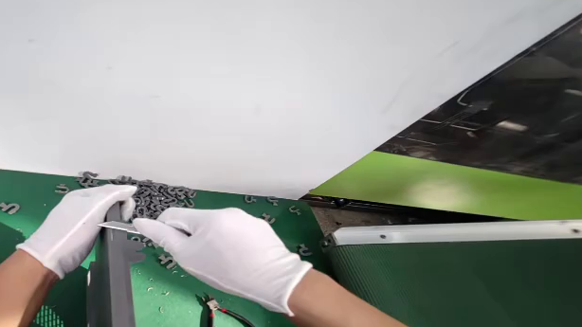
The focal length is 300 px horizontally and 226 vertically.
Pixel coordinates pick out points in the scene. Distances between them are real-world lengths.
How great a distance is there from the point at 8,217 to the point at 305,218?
0.801 m

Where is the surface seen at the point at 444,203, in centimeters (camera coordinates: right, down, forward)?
(72.5, 29.5, 197.1)

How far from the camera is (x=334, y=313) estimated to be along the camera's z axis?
0.726 feet

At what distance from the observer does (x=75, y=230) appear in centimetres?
21.6

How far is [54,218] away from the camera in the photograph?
8.74 inches

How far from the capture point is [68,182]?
2.007ft

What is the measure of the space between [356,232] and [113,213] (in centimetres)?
68.3

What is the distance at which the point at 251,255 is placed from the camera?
22.7cm

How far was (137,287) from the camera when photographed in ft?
1.714

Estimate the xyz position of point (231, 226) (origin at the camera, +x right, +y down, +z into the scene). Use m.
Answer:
(-0.043, 0.065, 0.237)

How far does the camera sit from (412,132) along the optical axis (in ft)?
5.545

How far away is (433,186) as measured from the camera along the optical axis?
1.821m

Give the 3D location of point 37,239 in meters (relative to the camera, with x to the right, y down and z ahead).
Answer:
(-0.213, 0.087, 0.200)

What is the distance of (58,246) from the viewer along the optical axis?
20.1 centimetres

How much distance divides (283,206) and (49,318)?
0.723 metres
